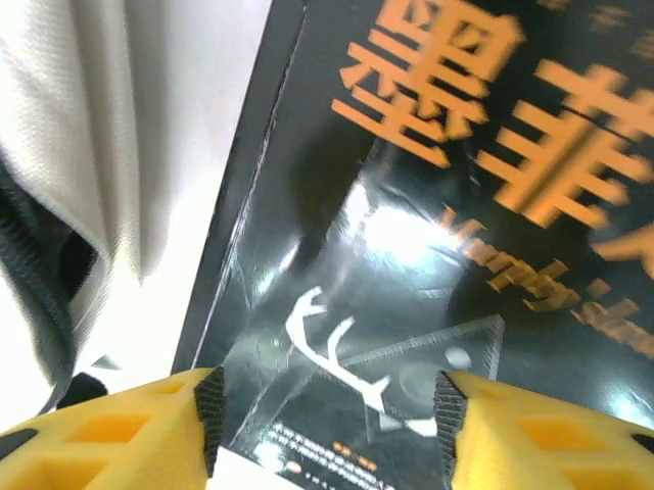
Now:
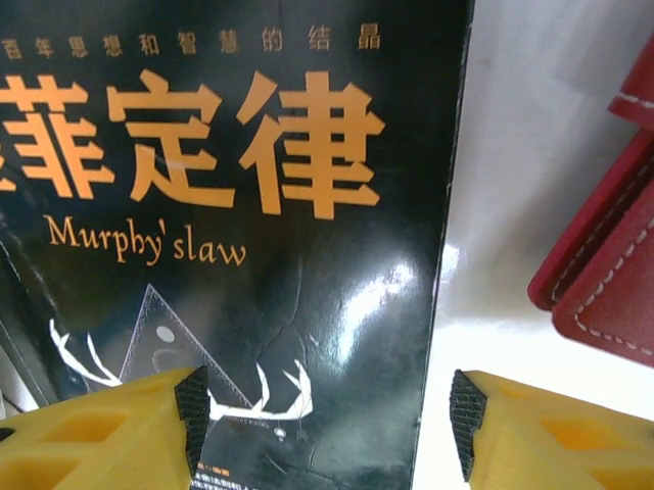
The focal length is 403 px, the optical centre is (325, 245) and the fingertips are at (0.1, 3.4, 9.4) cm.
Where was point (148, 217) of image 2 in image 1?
[590, 274]
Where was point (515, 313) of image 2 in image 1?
out of view
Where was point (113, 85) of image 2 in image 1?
out of view
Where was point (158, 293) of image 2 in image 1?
[502, 328]
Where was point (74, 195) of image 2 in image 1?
[519, 210]
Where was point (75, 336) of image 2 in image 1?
[330, 313]
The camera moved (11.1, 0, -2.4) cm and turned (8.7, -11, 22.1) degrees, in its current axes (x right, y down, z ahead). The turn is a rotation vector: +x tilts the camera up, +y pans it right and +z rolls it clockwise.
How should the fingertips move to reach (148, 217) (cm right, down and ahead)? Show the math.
Match in image 1: (590, 274)
Lens distortion: small
With the camera's turn undone = (590, 274) rotated by (-8.7, 11, -22.1) degrees = (720, 208)
Shift in x = 720 - 148 = 572 px
Pixels from centre = 720 - 325 = 395 px
Depth = (focal length × move right - pixels from centre × move ahead) / shift = (403 × 11.1 - 395 × (-2.4)) / 572 = (4473.3 - (-948)) / 572 = 5421.3 / 572 = 9.5 cm
Right of the camera = (x - centre x) × depth / focal length = (148 - 325) × 9.5 / 403 = -4.2 cm
Down from the camera = (y - centre y) × depth / focal length = (217 - 245) × 9.5 / 403 = -0.7 cm
Offset = (right, down, depth) - fingertips = (-4.2, -0.7, 9.5) - (0.1, 3.4, 9.4) = (-4.3, -4.1, 0.1) cm
Would closing now pinch that exact spot? no
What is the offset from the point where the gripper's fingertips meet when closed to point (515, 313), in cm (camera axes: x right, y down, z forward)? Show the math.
Match in image 1: out of view, so can't triangulate
Estimated depth ≈ 9.9 cm
Right of the camera = (x - centre x) × depth / focal length = (515 - 325) × 9.9 / 403 = 4.7 cm
Down from the camera = (y - centre y) × depth / focal length = (313 - 245) × 9.9 / 403 = 1.7 cm
Offset = (right, down, depth) - fingertips = (4.7, 1.7, 9.9) - (0.1, 3.4, 9.4) = (4.6, -1.7, 0.5) cm
Would closing now pinch that exact spot? maybe
